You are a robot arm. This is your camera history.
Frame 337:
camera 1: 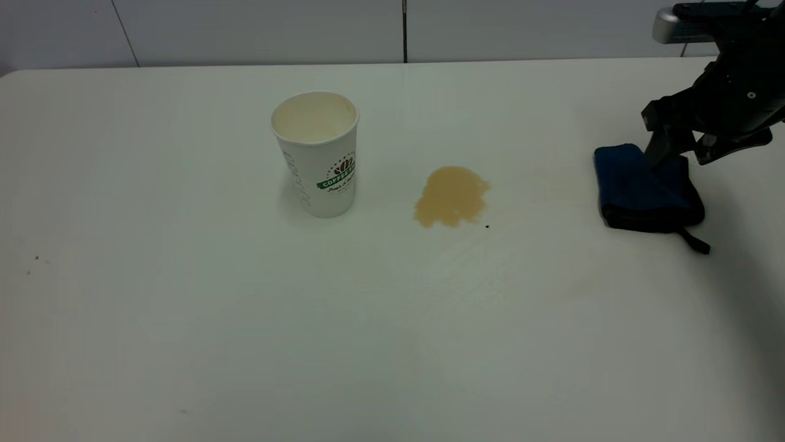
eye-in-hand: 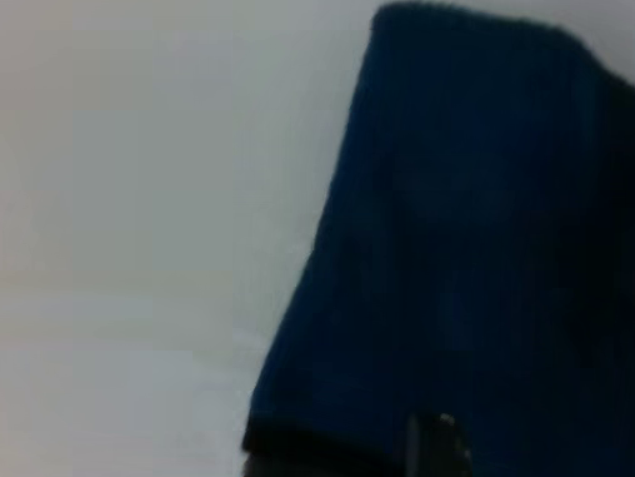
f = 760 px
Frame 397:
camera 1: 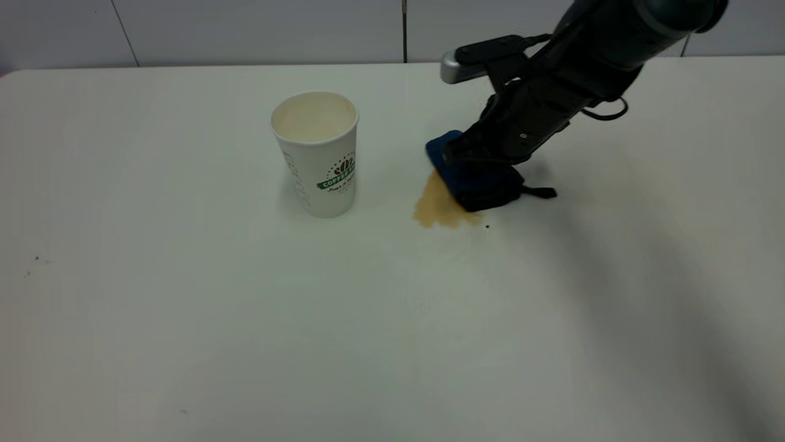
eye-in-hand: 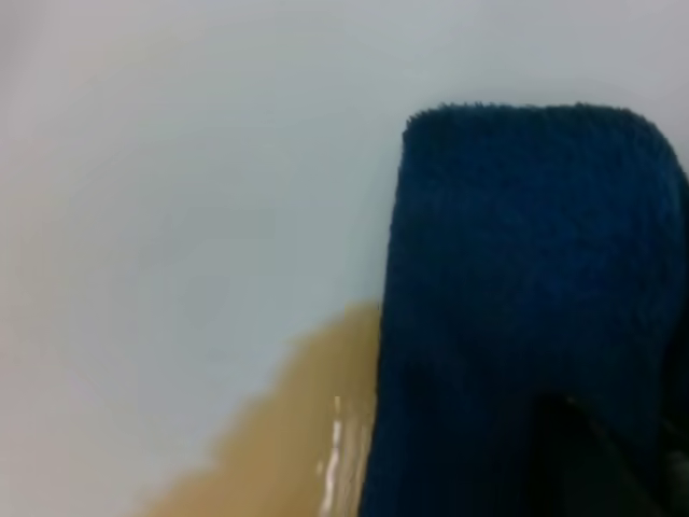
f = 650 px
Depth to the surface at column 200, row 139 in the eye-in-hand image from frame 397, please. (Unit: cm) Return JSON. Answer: {"answer_cm": 14.1}
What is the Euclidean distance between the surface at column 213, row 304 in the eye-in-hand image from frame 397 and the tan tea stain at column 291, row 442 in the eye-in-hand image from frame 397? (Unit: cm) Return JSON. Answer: {"answer_cm": 3.2}
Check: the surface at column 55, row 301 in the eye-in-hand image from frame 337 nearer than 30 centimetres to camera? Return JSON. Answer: {"answer": true}
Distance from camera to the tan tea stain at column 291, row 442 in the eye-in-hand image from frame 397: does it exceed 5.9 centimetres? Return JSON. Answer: {"answer": true}
